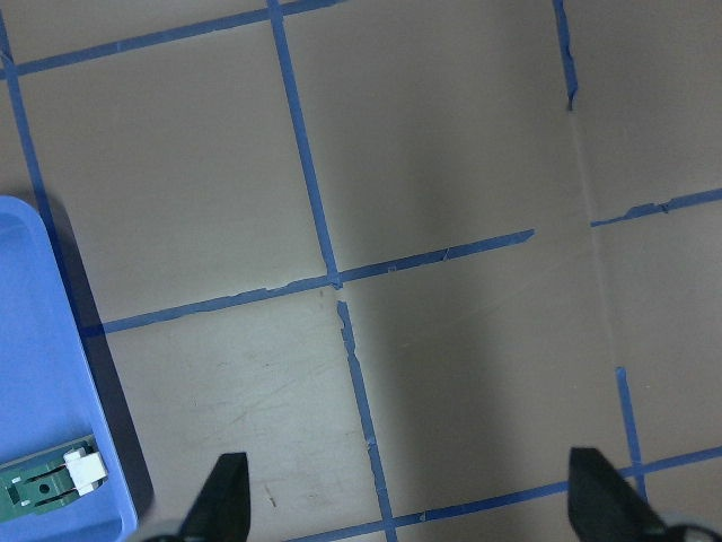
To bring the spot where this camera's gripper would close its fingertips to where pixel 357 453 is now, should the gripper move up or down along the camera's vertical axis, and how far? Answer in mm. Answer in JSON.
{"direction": "down", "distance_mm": 114}

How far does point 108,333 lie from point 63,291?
0.05 m

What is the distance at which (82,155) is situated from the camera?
0.46 m

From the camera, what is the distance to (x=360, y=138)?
18.31 inches

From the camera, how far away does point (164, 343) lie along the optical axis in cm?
48.0

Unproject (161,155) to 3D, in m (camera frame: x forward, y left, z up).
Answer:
(0.465, 0.182, 0.102)

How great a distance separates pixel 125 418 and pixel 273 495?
0.16 m

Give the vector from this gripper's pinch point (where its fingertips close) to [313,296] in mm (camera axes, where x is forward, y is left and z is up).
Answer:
(317, 60, 34)

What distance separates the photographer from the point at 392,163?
46.7 cm

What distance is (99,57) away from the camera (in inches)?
17.96

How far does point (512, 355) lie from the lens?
484mm

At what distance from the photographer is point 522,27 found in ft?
1.50

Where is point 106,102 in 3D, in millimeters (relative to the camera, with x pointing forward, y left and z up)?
(460, 229, 148)

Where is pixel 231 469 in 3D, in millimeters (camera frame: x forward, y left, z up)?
(134, 34, -51)

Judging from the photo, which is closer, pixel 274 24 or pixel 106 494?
pixel 274 24

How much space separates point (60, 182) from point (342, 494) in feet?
1.26

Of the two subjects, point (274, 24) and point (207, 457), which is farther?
point (207, 457)

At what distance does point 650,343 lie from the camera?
1.588ft

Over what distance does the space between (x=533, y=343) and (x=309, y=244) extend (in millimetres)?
225

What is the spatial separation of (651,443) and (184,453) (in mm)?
440

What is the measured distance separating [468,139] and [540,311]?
17.0cm

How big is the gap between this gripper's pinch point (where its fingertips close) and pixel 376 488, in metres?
0.36

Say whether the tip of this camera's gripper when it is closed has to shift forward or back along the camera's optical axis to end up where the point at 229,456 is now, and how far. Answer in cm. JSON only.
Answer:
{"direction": "back", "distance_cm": 1.8}

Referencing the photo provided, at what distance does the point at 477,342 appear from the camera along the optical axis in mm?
482
